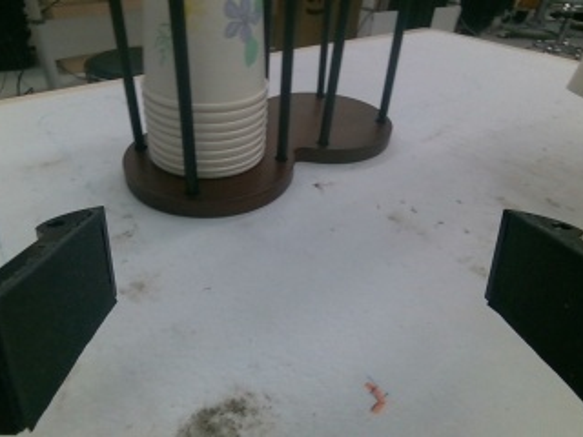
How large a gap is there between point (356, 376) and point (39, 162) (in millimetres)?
236

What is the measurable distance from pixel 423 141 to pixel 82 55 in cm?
171.4

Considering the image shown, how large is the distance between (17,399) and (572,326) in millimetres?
96

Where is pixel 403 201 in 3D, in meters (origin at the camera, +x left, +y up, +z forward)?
(-0.067, 0.010, 0.243)

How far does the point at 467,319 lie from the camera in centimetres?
17.3

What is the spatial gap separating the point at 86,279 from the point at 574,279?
9.4cm

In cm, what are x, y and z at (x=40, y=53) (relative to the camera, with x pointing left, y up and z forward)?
(96.5, 63.7, 145.0)

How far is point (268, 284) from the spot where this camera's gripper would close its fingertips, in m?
0.071

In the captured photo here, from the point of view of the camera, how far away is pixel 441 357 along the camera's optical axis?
15.7 centimetres

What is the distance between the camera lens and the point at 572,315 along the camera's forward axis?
7.8 centimetres

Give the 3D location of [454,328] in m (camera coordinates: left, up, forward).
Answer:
(-0.067, -0.046, 0.169)

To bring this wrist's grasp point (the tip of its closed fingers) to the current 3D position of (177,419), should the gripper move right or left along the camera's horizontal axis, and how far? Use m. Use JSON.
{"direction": "left", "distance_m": 0.039}

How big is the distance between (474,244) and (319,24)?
253.8 centimetres

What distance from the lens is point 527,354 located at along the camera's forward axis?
0.162 meters

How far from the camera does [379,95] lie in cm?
38.9

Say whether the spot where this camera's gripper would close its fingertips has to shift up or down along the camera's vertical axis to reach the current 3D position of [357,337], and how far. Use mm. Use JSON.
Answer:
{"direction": "down", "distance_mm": 40}

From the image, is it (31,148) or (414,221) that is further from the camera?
(31,148)

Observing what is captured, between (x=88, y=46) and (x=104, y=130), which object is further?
(x=88, y=46)

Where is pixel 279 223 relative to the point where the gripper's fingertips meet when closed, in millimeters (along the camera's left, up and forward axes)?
(8, 5, 102)

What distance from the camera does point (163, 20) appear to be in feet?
0.605

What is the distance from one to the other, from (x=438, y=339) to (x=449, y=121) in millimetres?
241

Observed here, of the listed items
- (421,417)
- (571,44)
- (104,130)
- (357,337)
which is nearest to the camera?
(421,417)

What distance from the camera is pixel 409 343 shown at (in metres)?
0.161

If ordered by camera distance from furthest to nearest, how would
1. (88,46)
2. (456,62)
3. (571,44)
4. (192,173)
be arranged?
(571,44)
(88,46)
(456,62)
(192,173)

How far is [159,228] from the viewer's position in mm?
204

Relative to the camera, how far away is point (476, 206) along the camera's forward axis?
9.63 inches

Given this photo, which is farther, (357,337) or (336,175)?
(336,175)
